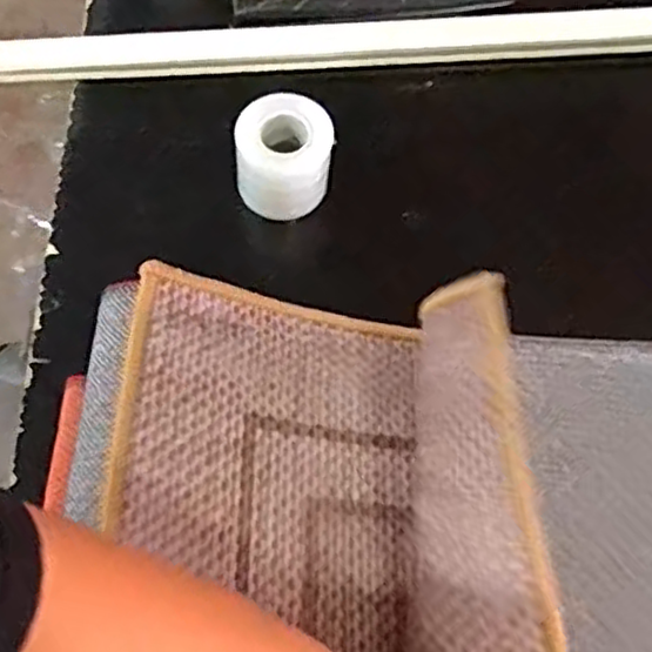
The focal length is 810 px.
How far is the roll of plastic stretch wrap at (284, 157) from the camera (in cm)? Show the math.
Endpoints: (284, 92), (284, 222)
Actual span: about 9.0 cm
Span in the image = 222 - 92 = 130 px
Depth = focal length * actual span / span in the image = 810 * 9.0 / 130 = 56.1 cm
